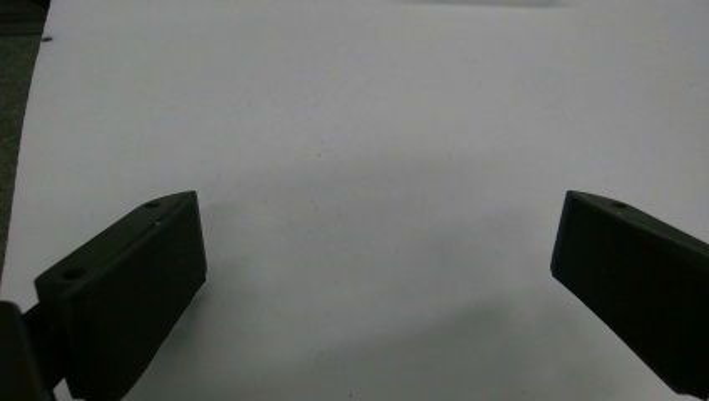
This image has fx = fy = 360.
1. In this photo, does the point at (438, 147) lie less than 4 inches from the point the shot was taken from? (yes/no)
No
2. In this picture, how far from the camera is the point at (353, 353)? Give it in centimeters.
9.8 centimeters
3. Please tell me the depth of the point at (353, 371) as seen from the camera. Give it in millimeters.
96 millimeters
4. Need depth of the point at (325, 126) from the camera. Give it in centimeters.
13.4 centimeters
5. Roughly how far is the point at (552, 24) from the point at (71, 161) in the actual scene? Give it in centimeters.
21.8 centimeters
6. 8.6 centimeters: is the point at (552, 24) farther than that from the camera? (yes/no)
Yes
